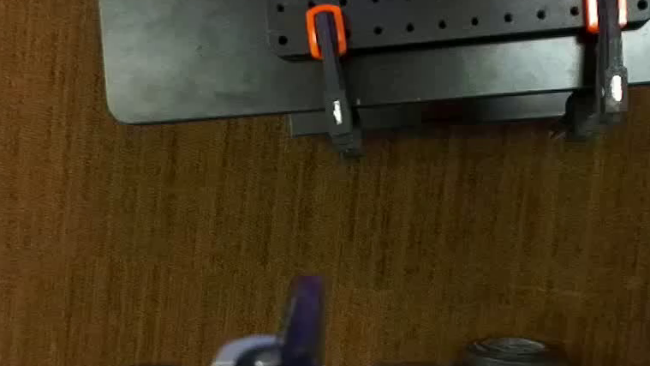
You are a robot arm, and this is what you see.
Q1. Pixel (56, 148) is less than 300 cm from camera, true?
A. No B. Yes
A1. B

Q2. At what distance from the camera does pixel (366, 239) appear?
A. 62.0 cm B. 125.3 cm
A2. B

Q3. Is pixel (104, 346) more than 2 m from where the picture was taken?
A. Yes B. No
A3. B

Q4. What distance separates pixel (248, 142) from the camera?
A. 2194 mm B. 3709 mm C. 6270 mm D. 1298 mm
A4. D

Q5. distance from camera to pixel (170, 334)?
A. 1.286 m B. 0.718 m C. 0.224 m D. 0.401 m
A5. A

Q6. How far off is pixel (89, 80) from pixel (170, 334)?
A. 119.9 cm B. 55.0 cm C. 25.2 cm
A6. B

